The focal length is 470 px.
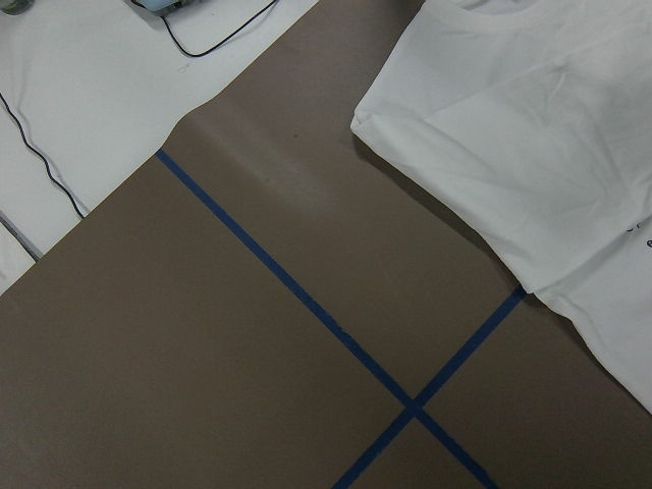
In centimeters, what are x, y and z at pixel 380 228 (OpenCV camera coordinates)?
(5.4, -1.9, 47.8)

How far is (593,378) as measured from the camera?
1.318ft

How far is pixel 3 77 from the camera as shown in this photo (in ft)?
2.58

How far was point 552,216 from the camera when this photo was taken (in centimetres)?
44.5

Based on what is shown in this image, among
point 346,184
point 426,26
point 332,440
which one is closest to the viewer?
point 332,440

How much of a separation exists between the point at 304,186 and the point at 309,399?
218mm

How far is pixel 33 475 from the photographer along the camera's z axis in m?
0.46

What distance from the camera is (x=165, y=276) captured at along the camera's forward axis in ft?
1.65

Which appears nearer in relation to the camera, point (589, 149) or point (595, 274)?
point (595, 274)

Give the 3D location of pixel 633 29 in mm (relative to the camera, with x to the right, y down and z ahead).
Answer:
(324, -230, 496)

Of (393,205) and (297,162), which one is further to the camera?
(297,162)

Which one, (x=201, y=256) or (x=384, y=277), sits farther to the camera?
(x=201, y=256)

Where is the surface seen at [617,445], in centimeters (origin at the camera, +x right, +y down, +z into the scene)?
(23.7, 16.1, 38.3)

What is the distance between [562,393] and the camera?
402mm

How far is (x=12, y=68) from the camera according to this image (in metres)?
0.79

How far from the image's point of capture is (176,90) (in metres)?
0.72

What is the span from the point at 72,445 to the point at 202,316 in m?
0.18

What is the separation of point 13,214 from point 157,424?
0.44m

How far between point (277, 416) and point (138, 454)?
0.14 metres

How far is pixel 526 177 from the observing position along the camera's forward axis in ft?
1.52

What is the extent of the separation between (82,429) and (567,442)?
449 mm

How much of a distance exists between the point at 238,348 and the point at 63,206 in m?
0.40

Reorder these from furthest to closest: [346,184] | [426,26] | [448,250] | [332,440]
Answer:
1. [426,26]
2. [346,184]
3. [448,250]
4. [332,440]
